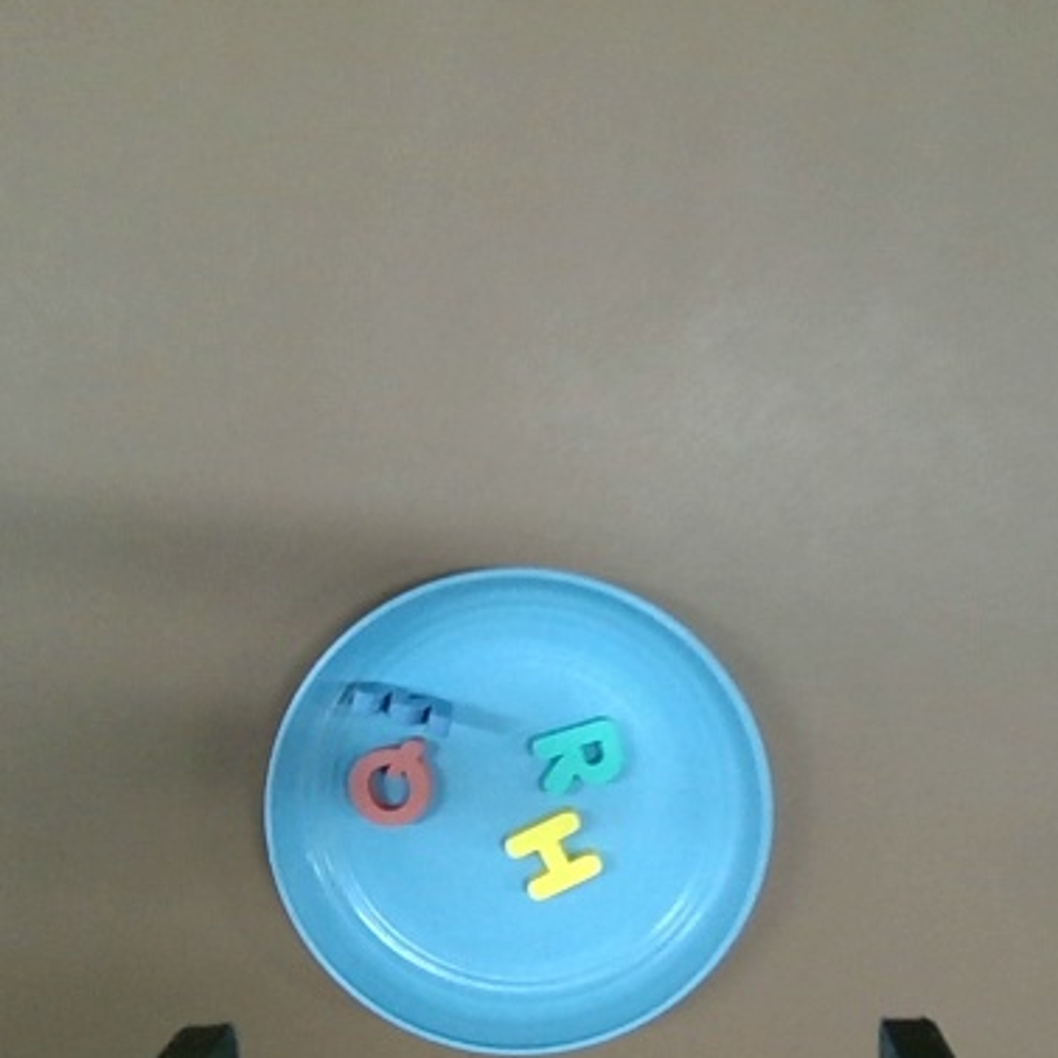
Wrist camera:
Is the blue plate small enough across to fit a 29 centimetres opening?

yes

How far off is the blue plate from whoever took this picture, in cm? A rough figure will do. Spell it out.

forty-five centimetres

